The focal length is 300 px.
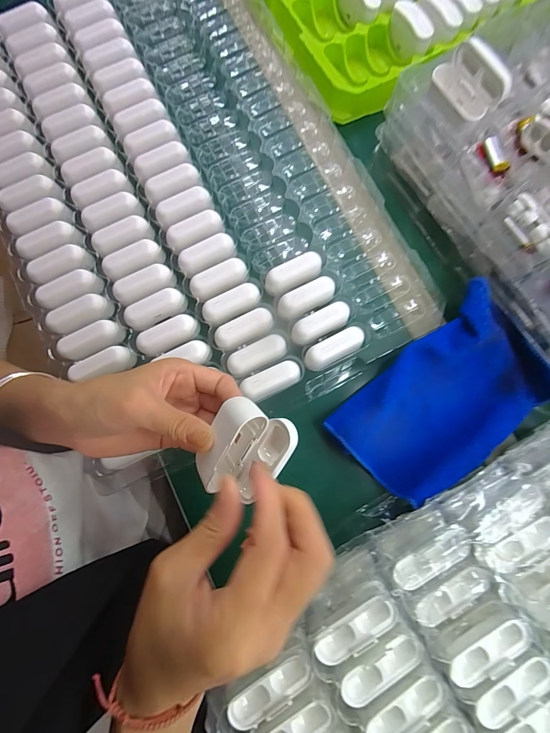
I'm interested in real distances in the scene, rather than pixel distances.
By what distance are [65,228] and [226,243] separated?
17.7 cm

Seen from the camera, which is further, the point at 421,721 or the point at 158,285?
the point at 158,285

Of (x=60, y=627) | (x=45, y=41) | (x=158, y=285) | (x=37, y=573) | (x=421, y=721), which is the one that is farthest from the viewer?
(x=45, y=41)

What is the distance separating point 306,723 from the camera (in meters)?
0.22

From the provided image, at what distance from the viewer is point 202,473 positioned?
0.19 metres

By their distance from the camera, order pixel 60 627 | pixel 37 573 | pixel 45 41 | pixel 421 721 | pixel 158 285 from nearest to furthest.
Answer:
pixel 60 627 → pixel 37 573 → pixel 421 721 → pixel 158 285 → pixel 45 41

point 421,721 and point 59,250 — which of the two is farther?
point 59,250

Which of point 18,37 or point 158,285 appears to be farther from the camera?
point 18,37

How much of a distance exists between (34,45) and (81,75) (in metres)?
0.07

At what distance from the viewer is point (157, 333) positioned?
1.009ft

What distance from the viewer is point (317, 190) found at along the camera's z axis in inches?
13.83

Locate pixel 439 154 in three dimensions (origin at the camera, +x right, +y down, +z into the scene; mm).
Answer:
(172, -221, 315)

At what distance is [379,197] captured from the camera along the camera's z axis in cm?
32.9

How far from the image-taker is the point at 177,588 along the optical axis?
150 millimetres

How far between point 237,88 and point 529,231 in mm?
364

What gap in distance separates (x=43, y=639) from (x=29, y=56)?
22.39 inches

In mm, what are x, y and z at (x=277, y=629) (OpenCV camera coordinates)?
(1, 126, 146)

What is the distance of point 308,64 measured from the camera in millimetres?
359

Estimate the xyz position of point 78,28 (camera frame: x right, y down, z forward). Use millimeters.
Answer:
(-235, -405, 363)

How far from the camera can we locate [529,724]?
22.0 cm

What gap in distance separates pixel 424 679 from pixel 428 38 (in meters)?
0.63

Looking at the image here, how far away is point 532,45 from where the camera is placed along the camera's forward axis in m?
0.32

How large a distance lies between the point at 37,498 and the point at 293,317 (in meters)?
0.26
